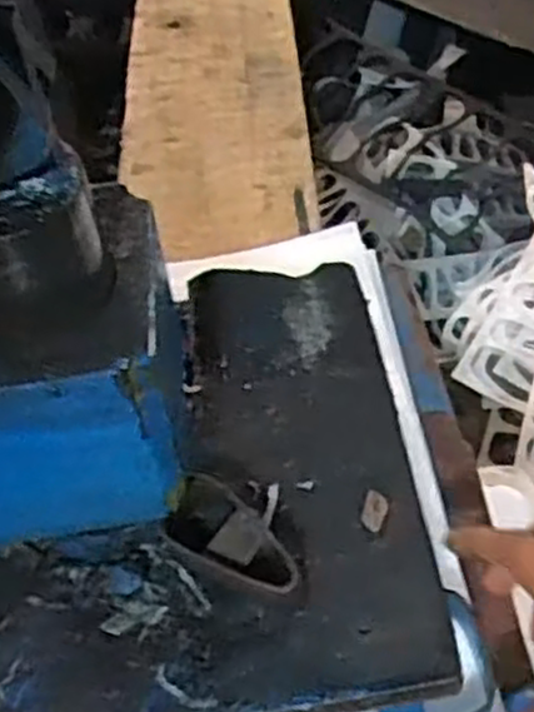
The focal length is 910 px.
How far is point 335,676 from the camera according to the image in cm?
40.8

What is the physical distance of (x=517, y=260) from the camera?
1505mm

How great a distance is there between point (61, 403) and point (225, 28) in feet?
2.446

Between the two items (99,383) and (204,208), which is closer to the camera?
(99,383)

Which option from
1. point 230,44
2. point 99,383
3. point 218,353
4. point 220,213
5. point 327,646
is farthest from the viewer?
point 230,44

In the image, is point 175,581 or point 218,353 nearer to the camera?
point 175,581

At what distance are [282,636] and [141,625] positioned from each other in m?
0.066

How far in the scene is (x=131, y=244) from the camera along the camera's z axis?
38.0 cm

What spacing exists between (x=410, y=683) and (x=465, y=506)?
0.173 m

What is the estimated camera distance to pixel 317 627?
1.373ft

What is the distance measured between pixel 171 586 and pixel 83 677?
5.4cm

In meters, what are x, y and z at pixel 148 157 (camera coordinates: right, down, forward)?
(-0.109, -0.183, 0.840)

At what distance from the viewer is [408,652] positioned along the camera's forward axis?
1.328 ft

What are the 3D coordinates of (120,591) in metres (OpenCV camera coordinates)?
(-0.069, 0.110, 0.445)

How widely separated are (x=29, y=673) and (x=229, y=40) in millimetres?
720

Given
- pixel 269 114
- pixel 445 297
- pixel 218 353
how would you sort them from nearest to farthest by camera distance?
pixel 218 353
pixel 269 114
pixel 445 297

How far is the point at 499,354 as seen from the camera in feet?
4.590

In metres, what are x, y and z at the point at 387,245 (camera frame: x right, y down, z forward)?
(0.206, -0.189, 1.553)

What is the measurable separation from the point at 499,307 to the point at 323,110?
551 mm

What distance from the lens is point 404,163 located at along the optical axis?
1552mm

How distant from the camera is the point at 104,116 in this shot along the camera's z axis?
1.861 m

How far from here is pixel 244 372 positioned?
1.663 ft
